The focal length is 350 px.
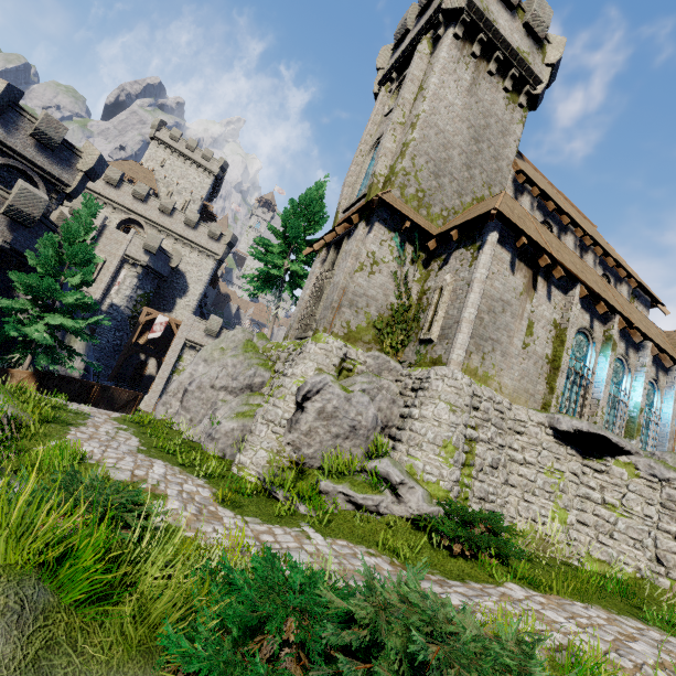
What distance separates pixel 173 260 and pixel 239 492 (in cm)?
3886

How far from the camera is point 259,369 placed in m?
14.9

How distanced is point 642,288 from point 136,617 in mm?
29301

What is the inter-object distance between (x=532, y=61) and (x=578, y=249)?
10067mm

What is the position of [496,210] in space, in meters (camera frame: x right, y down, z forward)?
(5.33, -4.28, 11.88)

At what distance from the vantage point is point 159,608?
3123 mm

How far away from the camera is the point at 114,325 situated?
37.3 m

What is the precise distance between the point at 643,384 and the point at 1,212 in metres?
32.9

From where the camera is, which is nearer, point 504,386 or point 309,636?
point 309,636

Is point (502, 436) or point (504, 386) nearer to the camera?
point (502, 436)

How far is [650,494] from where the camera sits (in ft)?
34.5

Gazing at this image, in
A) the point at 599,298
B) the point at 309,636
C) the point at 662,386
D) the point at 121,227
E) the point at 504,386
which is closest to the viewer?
the point at 309,636

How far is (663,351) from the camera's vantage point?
660 inches

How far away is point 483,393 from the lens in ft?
37.0

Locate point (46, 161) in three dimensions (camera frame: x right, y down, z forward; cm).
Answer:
(-1906, -1152, 2344)

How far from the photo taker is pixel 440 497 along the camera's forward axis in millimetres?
8918

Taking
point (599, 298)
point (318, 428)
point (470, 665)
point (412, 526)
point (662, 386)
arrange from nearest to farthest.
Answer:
1. point (470, 665)
2. point (412, 526)
3. point (318, 428)
4. point (599, 298)
5. point (662, 386)

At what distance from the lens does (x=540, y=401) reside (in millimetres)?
13302

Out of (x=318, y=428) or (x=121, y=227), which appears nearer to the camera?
(x=318, y=428)

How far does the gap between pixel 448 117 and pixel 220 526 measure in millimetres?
18057

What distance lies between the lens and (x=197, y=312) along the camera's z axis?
212ft

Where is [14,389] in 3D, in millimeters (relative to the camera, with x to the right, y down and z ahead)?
(-10364, 1677, 11378)

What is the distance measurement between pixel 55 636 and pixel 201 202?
62776 millimetres
